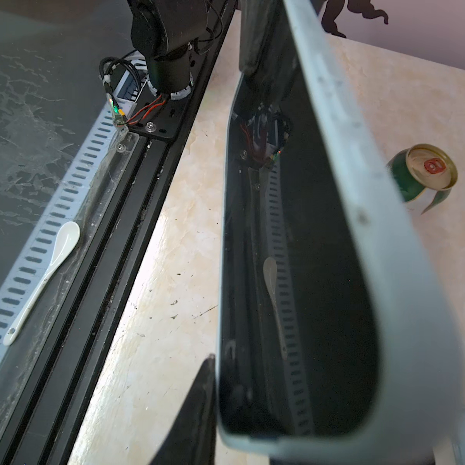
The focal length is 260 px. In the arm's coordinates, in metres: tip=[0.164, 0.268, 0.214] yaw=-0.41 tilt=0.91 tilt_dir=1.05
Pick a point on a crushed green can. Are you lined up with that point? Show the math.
Crushed green can: at (422, 177)
Going straight down, the gripper lands at: (209, 357)
Gap right in the picture ≈ 0.202 m
Gap up in the picture ≈ 0.153 m
Picture right, in the arm's axes = (cos(yaw), sin(yaw)) = (cos(-0.41), sin(-0.41)) = (0.917, -0.399)
Picture up, in the arm's axes = (-sin(yaw), cos(yaw)) = (0.399, 0.917)
Move = gap right × picture right + gap up × picture up = 0.202 × (0.917, -0.399) + 0.153 × (0.399, 0.917) = (0.246, 0.060) m
Target = tip + move = (0.164, 0.268) + (0.246, 0.060) = (0.410, 0.328) m
Distance to move = √(0.246² + 0.060²) = 0.253 m
Lined up (within 0.02 m)? 0.253 ≥ 0.02, so no
